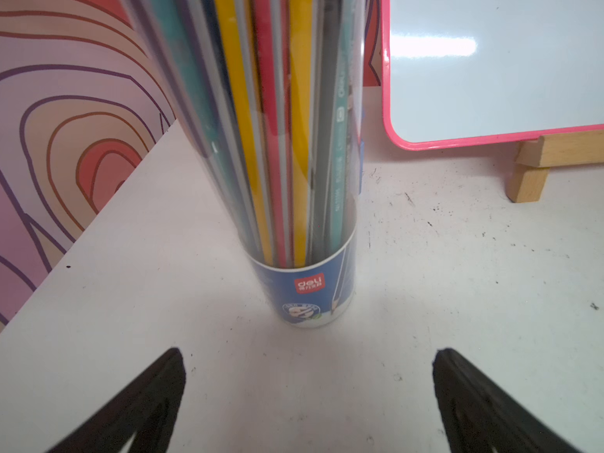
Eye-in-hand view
[INFO] tool-frame up/down offset to the wooden stand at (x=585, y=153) (centimetres): up by 4.4
[INFO] side shift to align with the wooden stand (centimetres): right by 18.5
